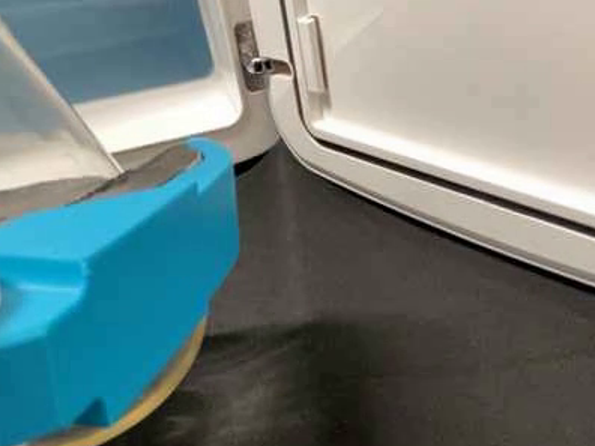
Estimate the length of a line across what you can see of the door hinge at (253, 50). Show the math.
Actual size ≈ 3.1 cm
Endpoints: (239, 24), (268, 77)
Size in pixels = √((268 - 239)² + (77 - 24)²) = 60 px
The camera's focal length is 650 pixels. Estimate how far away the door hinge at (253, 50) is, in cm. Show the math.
Depth = focal length · actual size / size in pixels = 650 · 3.1 / 60 = 33.6 cm
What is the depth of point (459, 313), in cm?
24.7
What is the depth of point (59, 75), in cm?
41.7
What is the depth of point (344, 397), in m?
0.22
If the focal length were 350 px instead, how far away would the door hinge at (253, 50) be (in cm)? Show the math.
Depth = focal length · actual size / size in pixels = 350 · 3.1 / 60 = 18.1 cm
